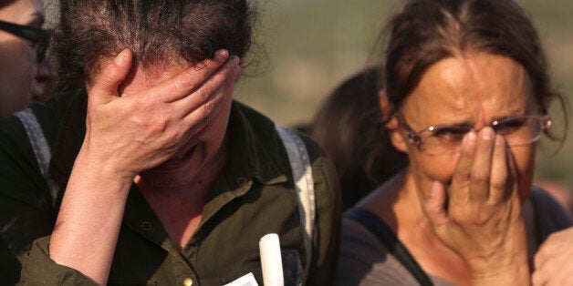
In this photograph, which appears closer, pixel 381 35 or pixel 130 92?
pixel 130 92

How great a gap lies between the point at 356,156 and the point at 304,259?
302 cm

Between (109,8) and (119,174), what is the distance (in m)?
0.43

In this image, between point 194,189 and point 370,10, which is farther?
point 370,10

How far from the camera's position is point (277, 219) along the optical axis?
5.82 meters

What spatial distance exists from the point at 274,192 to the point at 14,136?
90cm

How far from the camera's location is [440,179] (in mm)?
7000

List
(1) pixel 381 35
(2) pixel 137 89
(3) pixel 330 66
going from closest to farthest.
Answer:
(2) pixel 137 89, (1) pixel 381 35, (3) pixel 330 66

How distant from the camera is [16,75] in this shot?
20.3ft

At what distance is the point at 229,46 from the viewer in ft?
17.2

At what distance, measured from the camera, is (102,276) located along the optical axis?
4992mm

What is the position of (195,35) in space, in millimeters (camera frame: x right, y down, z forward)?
(-232, -274, 5012)

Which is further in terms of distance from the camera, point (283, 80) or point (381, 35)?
point (283, 80)

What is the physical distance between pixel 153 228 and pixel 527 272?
1803mm

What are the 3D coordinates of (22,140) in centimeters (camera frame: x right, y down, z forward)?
(-73, -1, 539)

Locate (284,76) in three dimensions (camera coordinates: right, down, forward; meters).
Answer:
(-0.05, -1.47, 43.09)

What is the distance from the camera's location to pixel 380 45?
7.58m

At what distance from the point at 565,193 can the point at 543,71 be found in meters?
6.01

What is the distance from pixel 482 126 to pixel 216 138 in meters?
1.61

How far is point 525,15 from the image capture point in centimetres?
725

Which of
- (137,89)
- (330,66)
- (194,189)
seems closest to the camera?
(137,89)

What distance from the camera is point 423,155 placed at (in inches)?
277

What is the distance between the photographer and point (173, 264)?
5449 mm
